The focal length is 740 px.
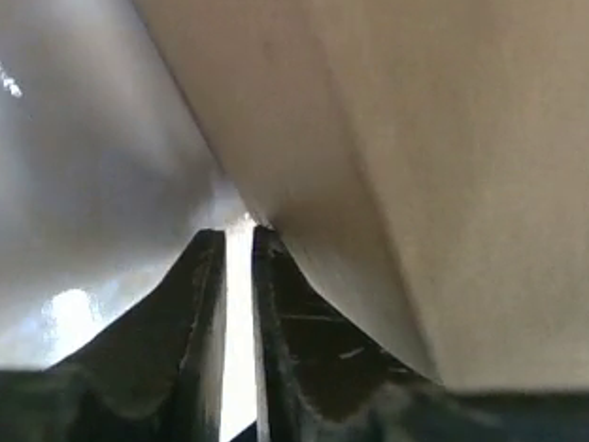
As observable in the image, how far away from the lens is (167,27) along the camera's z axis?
0.115m

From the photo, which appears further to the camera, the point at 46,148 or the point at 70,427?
the point at 46,148

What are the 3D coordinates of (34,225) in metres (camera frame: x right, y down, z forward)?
(-0.045, 0.001, 0.124)

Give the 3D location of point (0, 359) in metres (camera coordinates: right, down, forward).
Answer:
(-0.053, 0.025, 0.131)

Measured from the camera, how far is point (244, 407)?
0.196 m

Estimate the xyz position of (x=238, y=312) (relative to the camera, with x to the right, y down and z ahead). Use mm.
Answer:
(-14, 22, 180)

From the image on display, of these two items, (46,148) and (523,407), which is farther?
(46,148)

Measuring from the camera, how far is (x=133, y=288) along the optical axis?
5.84 inches

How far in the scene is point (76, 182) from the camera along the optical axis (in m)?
0.127

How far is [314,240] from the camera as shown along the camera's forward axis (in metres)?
0.125

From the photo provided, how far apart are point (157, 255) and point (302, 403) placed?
8.7cm

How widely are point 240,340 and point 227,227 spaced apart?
1.42 inches

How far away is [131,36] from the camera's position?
12.2 cm

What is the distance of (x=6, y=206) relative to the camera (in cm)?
11.8

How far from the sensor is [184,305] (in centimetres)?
10.3

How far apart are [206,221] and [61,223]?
36 mm

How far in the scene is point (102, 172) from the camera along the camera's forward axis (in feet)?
0.426

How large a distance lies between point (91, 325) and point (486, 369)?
75 mm

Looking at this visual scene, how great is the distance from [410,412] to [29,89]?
0.305 feet

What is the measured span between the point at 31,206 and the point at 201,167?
3.7 centimetres
